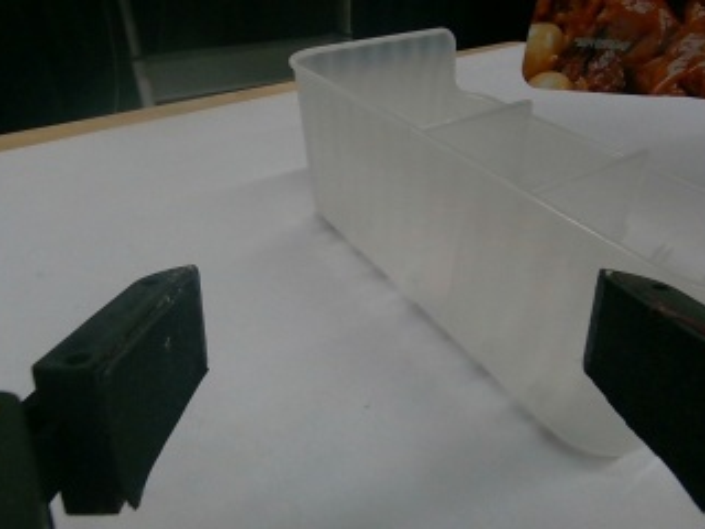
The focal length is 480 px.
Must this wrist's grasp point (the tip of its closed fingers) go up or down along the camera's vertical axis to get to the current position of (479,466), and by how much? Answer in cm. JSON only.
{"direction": "down", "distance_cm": 6.6}

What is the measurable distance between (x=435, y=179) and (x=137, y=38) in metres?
1.649

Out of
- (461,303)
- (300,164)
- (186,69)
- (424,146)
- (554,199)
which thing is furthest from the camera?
(186,69)

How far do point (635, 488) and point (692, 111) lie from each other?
0.433 m

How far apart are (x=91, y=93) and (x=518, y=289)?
5.608 ft

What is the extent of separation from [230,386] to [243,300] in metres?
0.052

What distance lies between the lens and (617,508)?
0.164 meters

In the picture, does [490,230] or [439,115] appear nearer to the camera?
[490,230]

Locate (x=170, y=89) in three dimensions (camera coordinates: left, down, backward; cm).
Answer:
(62.4, -60.2, -163.5)

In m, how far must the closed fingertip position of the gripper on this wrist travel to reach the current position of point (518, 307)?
0.075

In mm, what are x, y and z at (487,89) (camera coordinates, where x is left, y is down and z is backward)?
(-140, -181, -494)

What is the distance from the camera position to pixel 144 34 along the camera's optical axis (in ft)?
4.980

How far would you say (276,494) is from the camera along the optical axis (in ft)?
0.543

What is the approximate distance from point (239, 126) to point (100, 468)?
0.378m

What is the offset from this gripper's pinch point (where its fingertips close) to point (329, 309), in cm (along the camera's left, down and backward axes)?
(2.1, 1.5, -12.3)

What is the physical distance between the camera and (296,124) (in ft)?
1.352

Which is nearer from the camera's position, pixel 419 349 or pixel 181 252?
pixel 419 349

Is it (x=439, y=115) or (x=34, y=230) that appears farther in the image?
(x=439, y=115)

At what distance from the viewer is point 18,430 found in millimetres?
56

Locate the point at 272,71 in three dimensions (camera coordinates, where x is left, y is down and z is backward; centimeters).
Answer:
(30.1, -72.3, -178.8)

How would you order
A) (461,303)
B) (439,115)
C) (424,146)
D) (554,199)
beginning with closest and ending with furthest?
1. (424,146)
2. (461,303)
3. (554,199)
4. (439,115)

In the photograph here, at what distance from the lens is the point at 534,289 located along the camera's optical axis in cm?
15.9

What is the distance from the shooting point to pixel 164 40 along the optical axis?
1.557 meters

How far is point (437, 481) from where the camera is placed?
170mm

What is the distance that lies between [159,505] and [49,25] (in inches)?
65.37

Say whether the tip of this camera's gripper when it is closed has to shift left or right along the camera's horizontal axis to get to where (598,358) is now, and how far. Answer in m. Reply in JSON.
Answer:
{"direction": "right", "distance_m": 0.041}

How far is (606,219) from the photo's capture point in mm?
248
